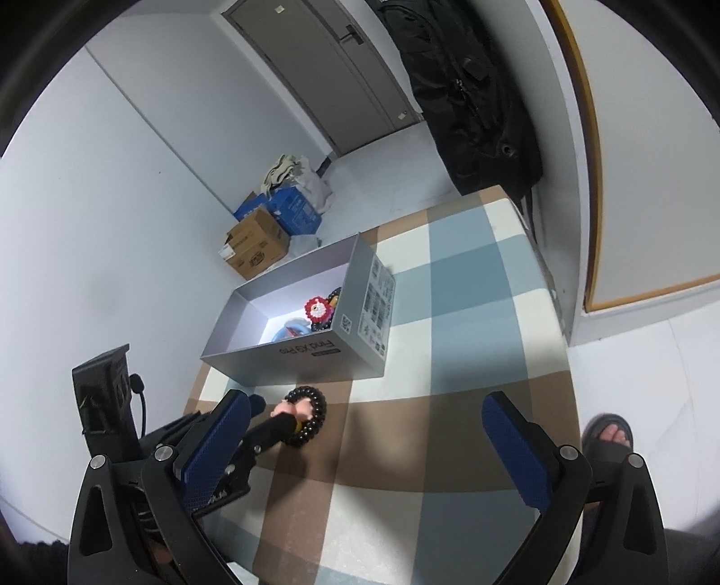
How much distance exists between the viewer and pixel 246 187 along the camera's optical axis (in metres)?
1.405

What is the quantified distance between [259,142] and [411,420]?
6.575 feet

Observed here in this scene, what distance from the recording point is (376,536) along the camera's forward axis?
12.4cm

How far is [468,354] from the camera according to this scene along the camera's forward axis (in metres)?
0.171

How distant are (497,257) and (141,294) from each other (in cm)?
117.0

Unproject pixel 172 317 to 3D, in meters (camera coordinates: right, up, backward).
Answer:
(-0.804, -0.023, -0.935)

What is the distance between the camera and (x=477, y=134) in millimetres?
322

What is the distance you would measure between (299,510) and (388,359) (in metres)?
0.133

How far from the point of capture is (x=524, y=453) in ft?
0.219

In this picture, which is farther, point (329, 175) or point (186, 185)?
point (329, 175)

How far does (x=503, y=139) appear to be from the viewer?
301 mm

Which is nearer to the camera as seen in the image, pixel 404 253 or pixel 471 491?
pixel 471 491

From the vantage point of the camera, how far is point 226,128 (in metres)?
1.277

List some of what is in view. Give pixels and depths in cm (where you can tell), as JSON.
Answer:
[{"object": "checked table", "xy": [473, 278], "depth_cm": 20.5}, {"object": "bracelet", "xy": [311, 414]}]

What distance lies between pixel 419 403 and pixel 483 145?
0.370 metres

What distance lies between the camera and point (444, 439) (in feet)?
0.478

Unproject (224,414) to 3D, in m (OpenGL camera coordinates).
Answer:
(-0.051, -0.036, -0.084)

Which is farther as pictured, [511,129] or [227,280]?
[227,280]
